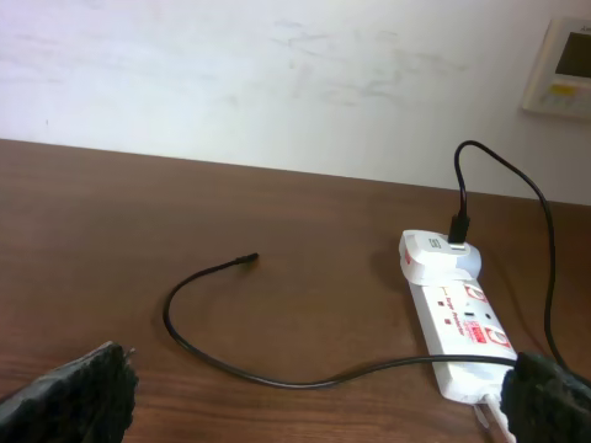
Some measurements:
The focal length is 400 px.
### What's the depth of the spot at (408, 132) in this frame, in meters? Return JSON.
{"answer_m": 0.589}

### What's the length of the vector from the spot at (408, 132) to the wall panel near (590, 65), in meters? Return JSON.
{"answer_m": 0.259}

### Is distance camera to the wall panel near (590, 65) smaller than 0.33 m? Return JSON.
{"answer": false}

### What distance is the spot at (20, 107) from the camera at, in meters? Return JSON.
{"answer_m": 0.591}

